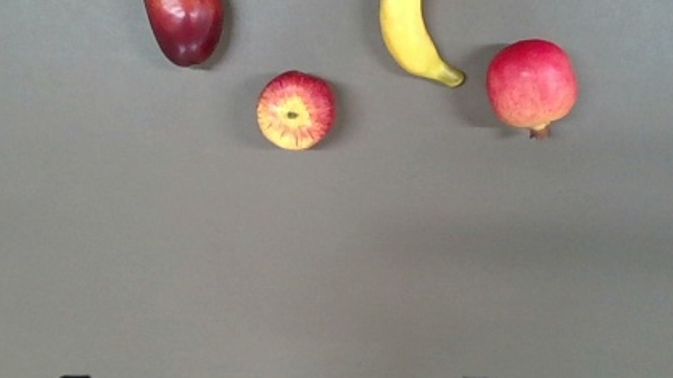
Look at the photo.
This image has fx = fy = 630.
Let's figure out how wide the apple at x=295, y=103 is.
2.6 inches

